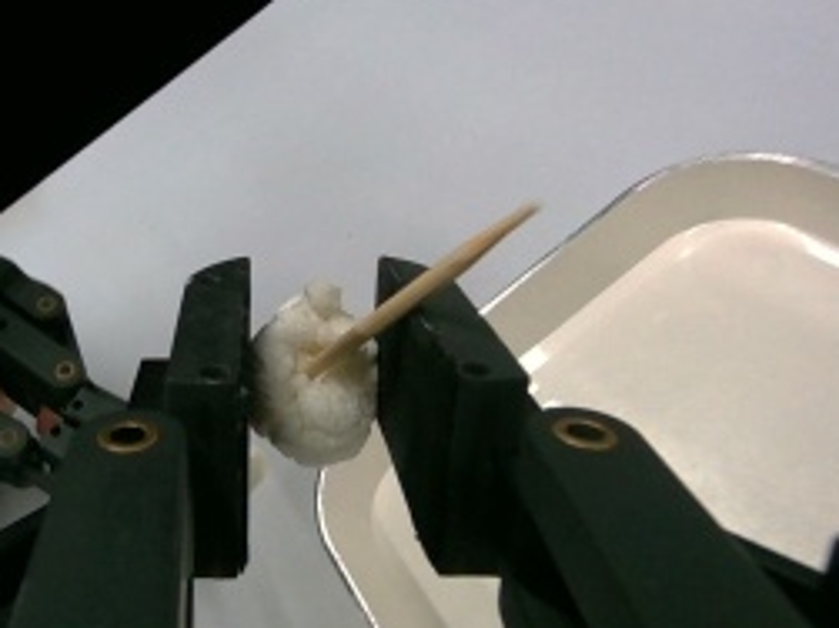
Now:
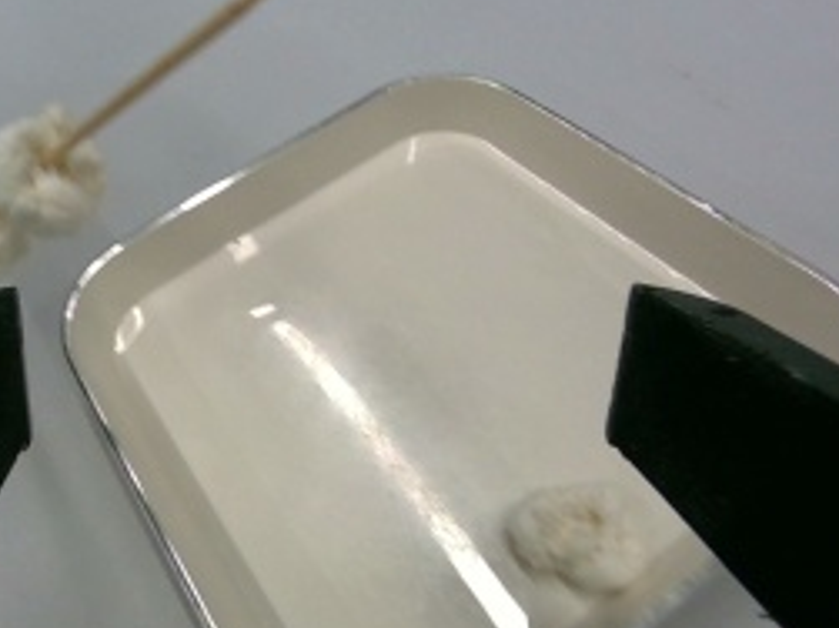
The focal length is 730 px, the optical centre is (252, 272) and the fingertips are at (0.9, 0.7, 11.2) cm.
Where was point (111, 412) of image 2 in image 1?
[381, 611]
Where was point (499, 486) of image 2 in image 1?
out of view
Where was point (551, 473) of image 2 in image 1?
out of view
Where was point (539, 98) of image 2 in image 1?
out of view
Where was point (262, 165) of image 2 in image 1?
[504, 296]
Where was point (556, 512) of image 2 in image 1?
out of view
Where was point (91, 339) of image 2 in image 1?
[347, 523]
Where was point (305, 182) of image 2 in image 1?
[558, 307]
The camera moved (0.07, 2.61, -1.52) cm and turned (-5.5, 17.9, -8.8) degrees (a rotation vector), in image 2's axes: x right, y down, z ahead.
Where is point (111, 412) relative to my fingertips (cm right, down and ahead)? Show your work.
In image 1: (381, 611)
Lens distortion: small
Corrected for the turn = (381, 611) rotated by (5.5, -17.9, 8.8) degrees = (105, 528)
Shift in y = 528 − 412 = 116 px
Pixels from centre = 528 − 272 = 256 px
Depth = (focal length × move down − pixels from centre × move ahead) / shift = (730 × 2.61 − 256 × (-1.52)) / 116 = (1905.3 − (-389.12)) / 116 = 2294.42 / 116 = 19.8 cm
Right of the camera = (x − centre x) × depth / focal length = (111 − 252) × 19.8 / 730 = -3.8 cm
Down from the camera = (y − centre y) × depth / focal length = (412 − 272) × 19.8 / 730 = 3.8 cm
From the fingertips = (right, down, depth) − fingertips = (-3.8, 3.8, 19.8) − (0.9, 0.7, 11.2) = (-4.7, 3.1, 8.6) cm
Is that point where the fingertips would close? no
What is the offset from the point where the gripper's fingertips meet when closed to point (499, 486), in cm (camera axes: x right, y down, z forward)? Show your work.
In image 1: out of view, so can't triangulate
Depth by eye ≈ 16.0 cm
Right of the camera = (x − centre x) × depth / focal length = (499 − 252) × 16.0 / 730 = 5.4 cm
Down from the camera = (y − centre y) × depth / focal length = (486 − 272) × 16.0 / 730 = 4.7 cm
From the fingertips = (right, down, depth) − fingertips = (5.4, 4.7, 16.0) − (0.9, 0.7, 11.2) = (4.5, 4.0, 4.8) cm
Is that point where the fingertips would close? no
